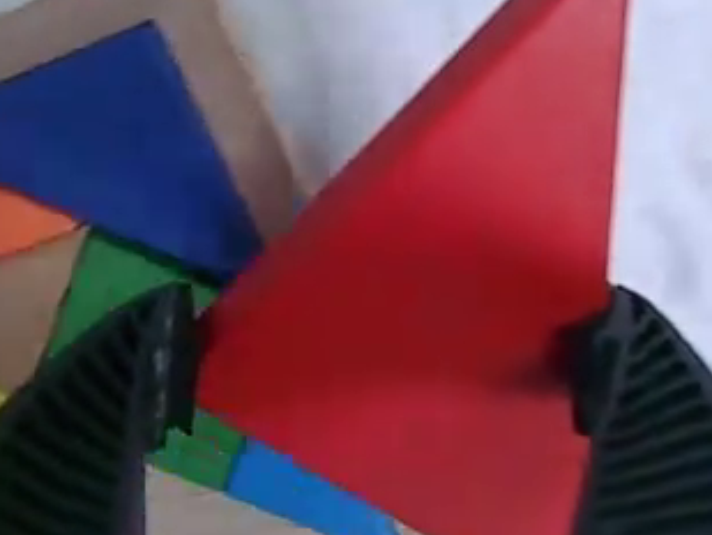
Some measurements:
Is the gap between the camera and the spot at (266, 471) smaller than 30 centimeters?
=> yes
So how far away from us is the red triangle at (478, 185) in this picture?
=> 11.5 centimeters
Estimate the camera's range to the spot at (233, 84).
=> 15.5 centimeters
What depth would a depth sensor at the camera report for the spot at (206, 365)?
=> 13.0 centimeters
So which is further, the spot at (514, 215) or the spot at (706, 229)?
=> the spot at (706, 229)
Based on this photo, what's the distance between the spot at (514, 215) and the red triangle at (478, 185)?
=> 0.6 centimeters
